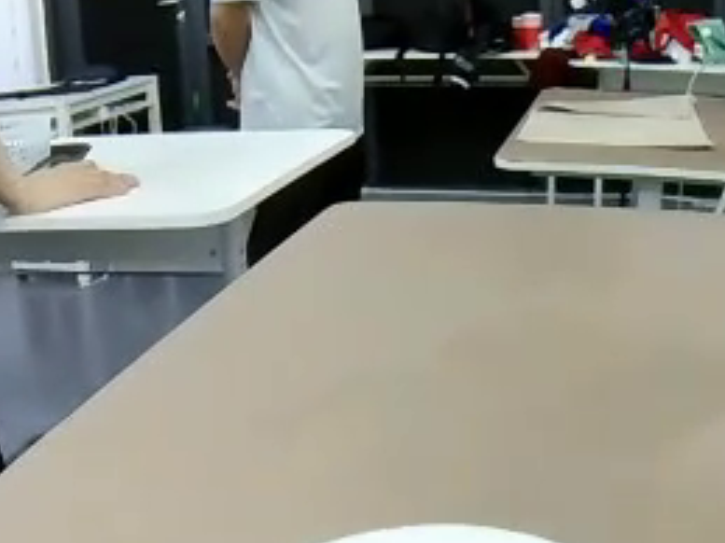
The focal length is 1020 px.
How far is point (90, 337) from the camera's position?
3.495m

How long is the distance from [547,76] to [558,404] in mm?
3662

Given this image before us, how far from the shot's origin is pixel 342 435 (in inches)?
21.58

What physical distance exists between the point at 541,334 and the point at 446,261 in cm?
19.6

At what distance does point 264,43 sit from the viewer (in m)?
2.333

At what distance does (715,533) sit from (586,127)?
6.107ft

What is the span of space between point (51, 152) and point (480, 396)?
1024 mm

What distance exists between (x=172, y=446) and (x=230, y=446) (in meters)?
0.034

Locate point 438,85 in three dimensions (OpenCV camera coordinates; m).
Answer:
(0.352, -0.898, 4.814)

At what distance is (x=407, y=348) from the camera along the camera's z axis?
0.670m

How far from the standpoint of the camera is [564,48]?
399.7 cm

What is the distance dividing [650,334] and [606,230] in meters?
0.289

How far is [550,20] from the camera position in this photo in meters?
4.466

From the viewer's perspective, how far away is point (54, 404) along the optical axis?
2951mm

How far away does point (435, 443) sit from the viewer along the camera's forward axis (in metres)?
0.533

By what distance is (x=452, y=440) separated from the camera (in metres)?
0.537

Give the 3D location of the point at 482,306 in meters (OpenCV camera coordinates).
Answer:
(0.089, 0.025, 0.748)

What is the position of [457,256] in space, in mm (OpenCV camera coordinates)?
(82, -14, 884)
